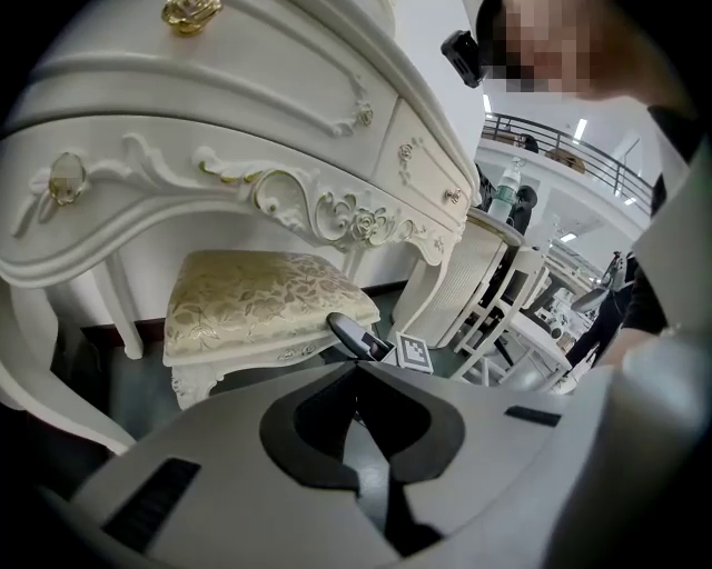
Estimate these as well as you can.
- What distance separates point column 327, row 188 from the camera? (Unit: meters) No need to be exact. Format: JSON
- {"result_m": 0.15}
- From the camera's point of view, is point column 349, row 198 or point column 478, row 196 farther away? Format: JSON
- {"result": "point column 478, row 196"}
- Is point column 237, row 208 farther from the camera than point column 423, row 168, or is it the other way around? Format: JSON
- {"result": "point column 423, row 168"}
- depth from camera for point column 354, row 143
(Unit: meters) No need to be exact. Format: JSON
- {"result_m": 0.14}
